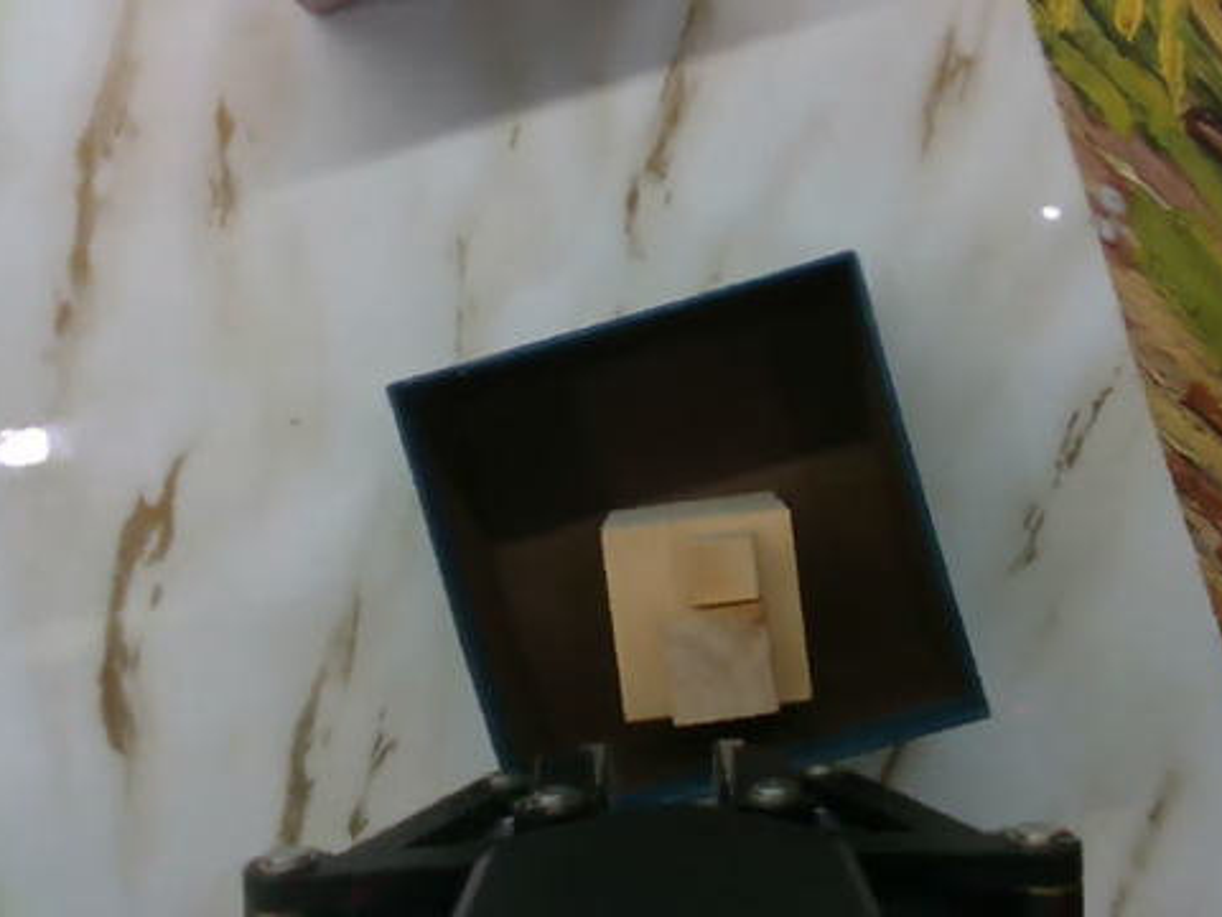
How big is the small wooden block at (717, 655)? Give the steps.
True size ~ 3.1 cm
Endpoints: (710, 609), (727, 719)
Size in pixels = sqrt((727 - 710)**2 + (719 - 609)**2) = 111 px
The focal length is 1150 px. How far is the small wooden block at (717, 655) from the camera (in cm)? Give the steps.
Depth = focal length * true size / size in pixels = 1150 * 3.1 / 111 = 32.1 cm
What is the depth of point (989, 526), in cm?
41.2
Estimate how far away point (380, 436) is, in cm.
41.1
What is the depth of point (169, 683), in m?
0.416
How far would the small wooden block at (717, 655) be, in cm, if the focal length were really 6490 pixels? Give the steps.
Depth = focal length * true size / size in pixels = 6490 * 3.1 / 111 = 181.3 cm
